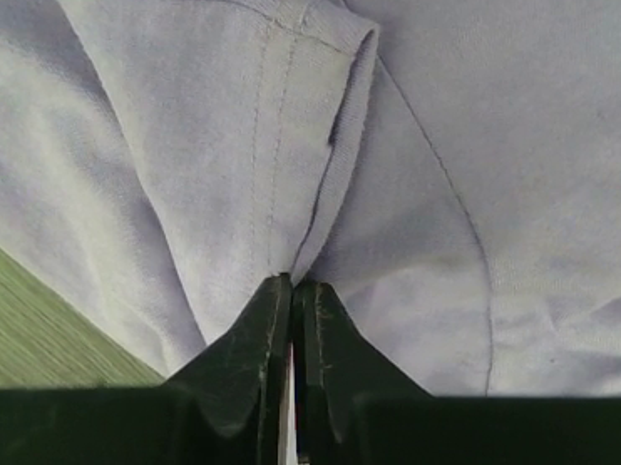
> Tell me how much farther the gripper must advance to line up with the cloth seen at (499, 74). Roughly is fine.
Estimated 4 centimetres.
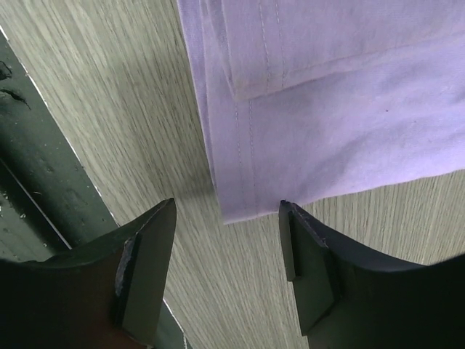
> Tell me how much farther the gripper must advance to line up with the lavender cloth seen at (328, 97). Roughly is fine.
Estimated 3 centimetres.
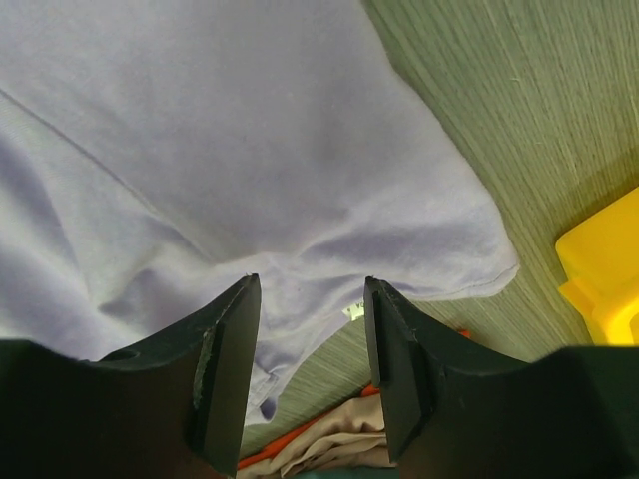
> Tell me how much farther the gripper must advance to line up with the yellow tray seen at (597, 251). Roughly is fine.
Estimated 5 centimetres.
